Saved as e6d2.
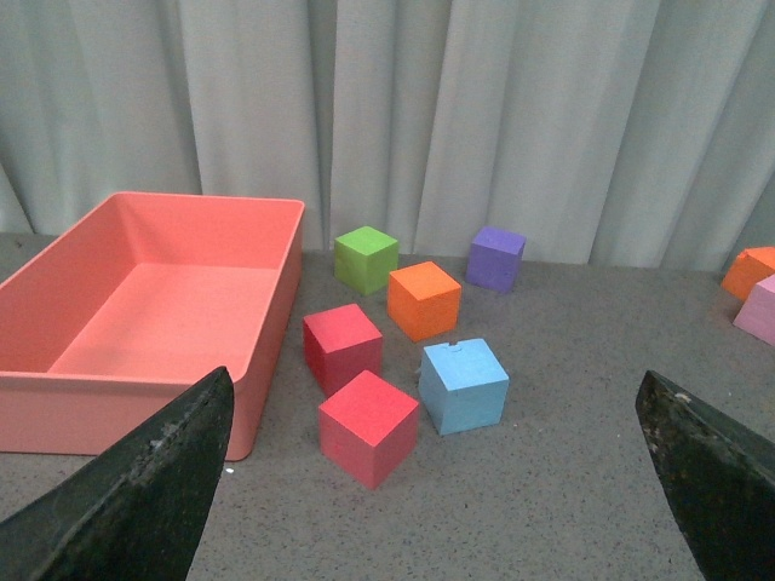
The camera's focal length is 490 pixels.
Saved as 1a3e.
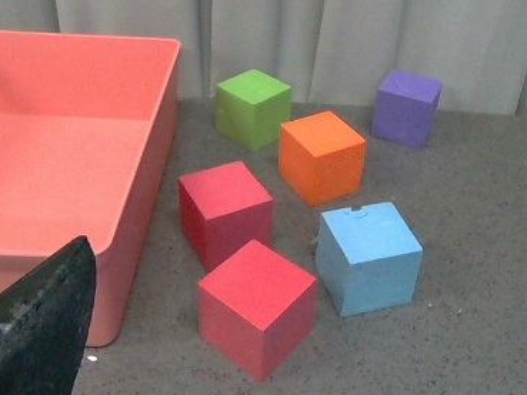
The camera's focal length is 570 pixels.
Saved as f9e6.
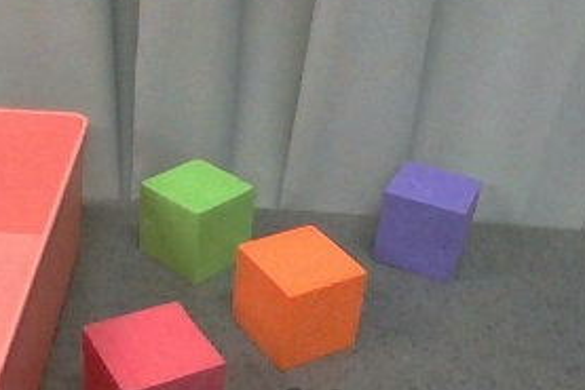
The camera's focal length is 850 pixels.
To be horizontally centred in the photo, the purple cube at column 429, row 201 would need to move left.
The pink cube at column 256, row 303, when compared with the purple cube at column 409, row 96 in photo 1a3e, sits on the left.
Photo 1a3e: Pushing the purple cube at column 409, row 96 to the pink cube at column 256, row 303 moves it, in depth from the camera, closer
